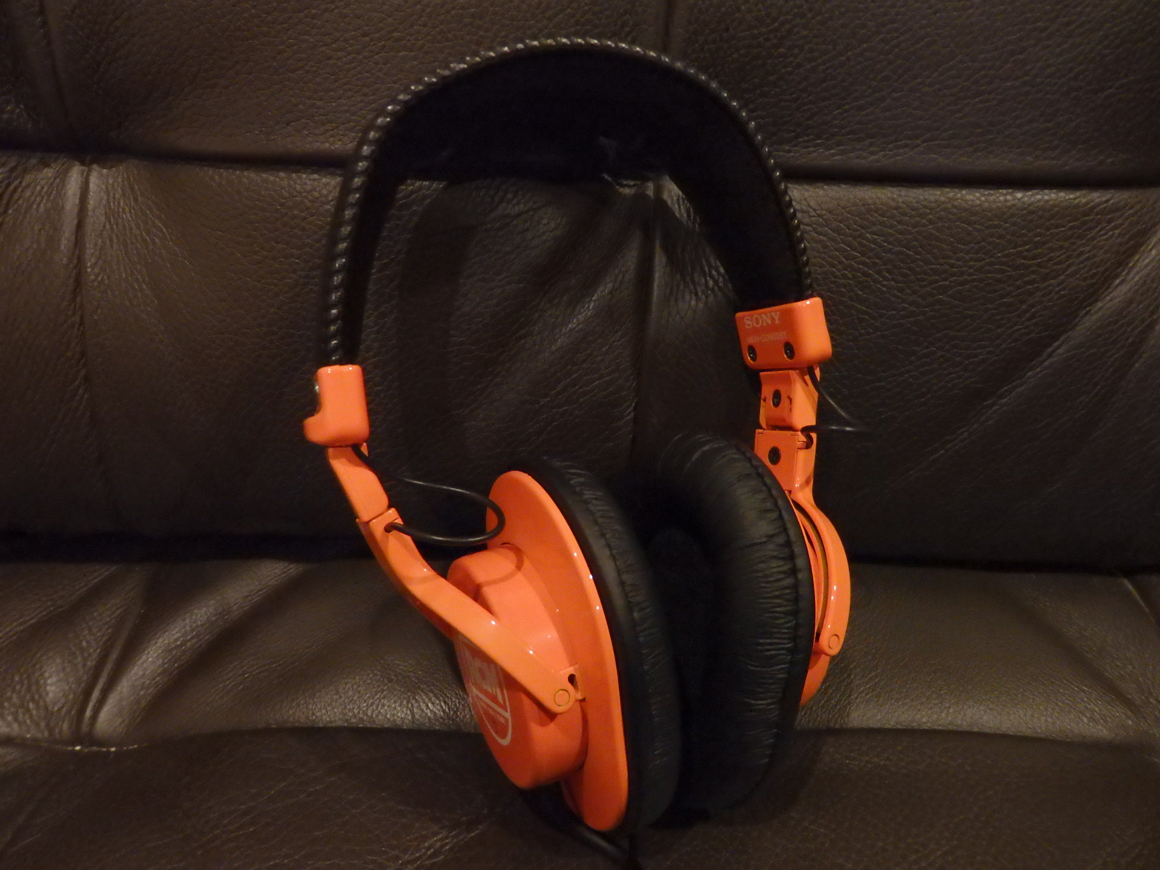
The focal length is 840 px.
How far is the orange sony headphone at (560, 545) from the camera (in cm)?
23.2
